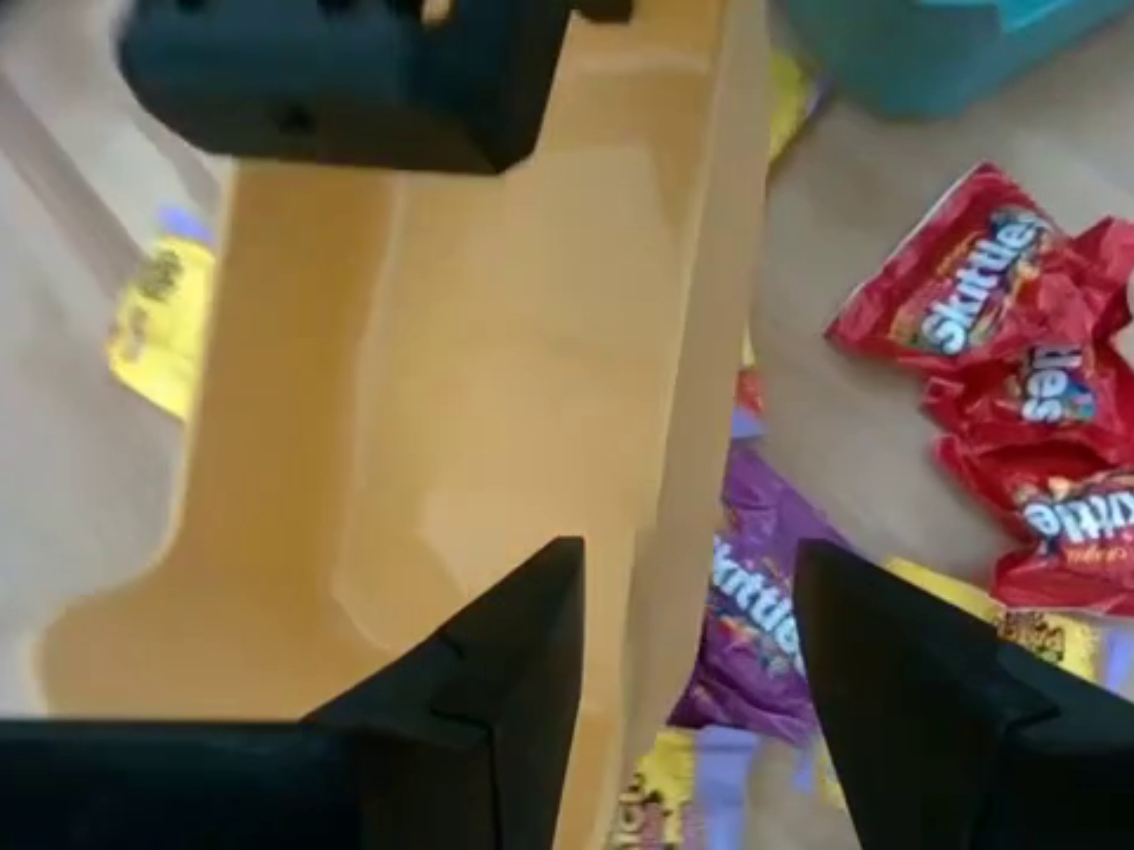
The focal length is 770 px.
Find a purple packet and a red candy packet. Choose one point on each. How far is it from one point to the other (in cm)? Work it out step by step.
Purple packet: pixel (747, 688), depth: about 23.5 cm
Red candy packet: pixel (988, 284), depth: about 24.1 cm
Offset in the image plane: about 14.8 cm
Depth offset = 24.1 - 23.5 = 0.6 cm
Straight-line distance = sqrt(offset in the image plane^2 + depth offset^2) = sqrt(14.8^2 + 0.6^2) = 14.8 cm
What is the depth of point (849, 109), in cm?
28.9
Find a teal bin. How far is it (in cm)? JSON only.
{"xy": [915, 55], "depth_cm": 24.3}
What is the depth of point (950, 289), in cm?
24.6
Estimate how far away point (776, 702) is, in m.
0.234
